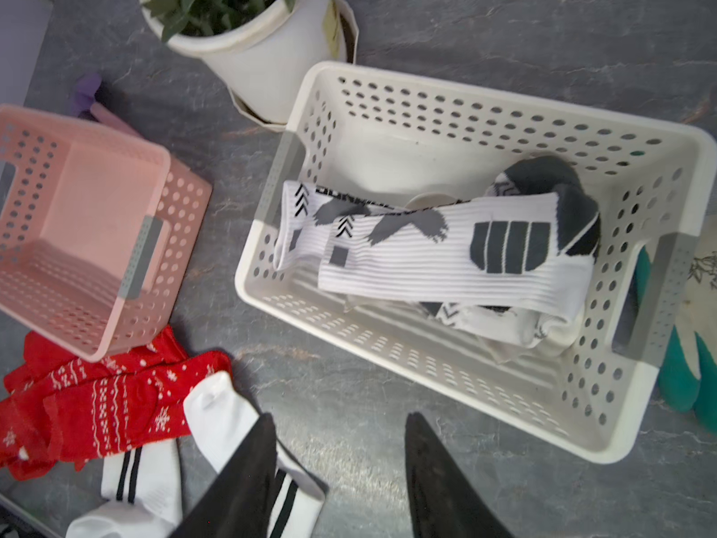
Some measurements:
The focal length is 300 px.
Side of the gripper the white sock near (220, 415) is on (as seen in the image): left
The white basket near (387, 137) is, relative to the gripper in this image, on the right.
the on-screen vertical direction for getting the white sock to the white basket near (387, 137) is up
